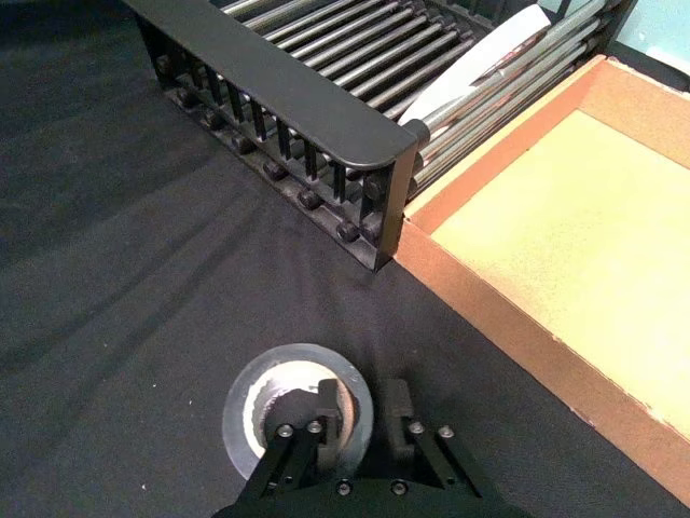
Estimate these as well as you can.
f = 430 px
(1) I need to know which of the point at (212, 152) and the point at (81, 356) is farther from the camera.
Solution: The point at (212, 152)
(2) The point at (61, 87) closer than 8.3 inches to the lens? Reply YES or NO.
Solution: NO
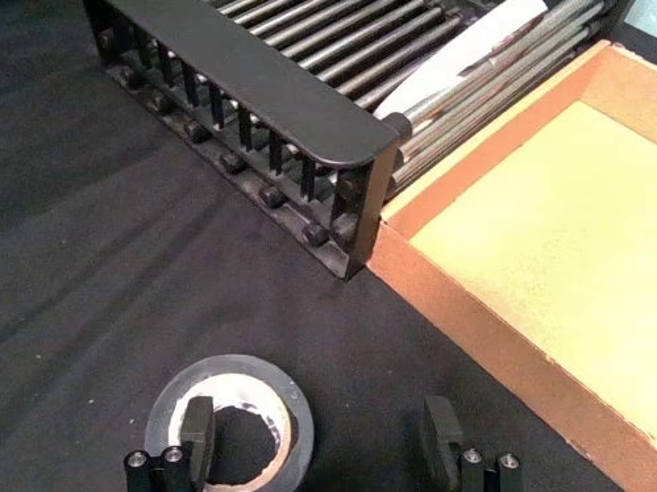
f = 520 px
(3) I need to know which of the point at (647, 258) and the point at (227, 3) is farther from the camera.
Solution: The point at (227, 3)
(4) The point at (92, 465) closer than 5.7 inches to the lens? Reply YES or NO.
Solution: NO
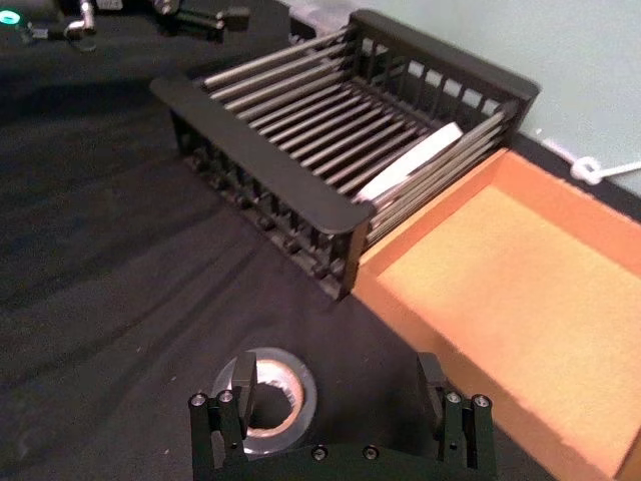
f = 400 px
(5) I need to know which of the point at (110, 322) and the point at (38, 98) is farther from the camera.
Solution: The point at (38, 98)
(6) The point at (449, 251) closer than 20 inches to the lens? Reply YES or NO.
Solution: YES
